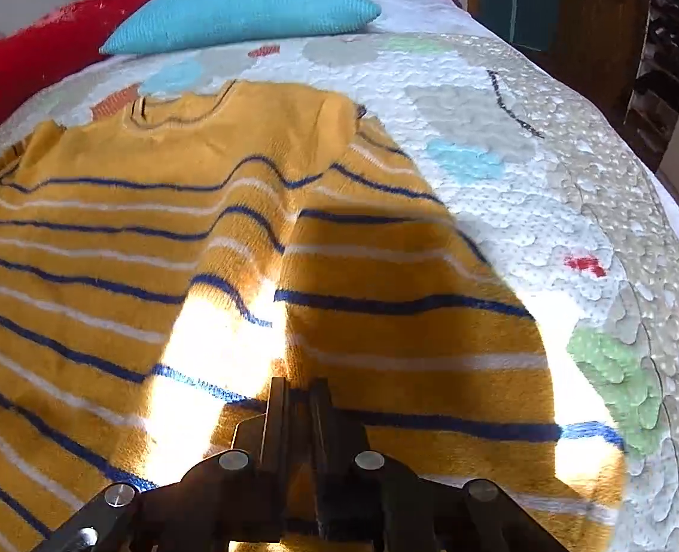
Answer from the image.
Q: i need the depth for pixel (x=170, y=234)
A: 0.191 m
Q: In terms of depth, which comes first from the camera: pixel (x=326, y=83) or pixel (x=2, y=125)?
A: pixel (x=326, y=83)
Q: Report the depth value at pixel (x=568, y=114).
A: 0.273 m
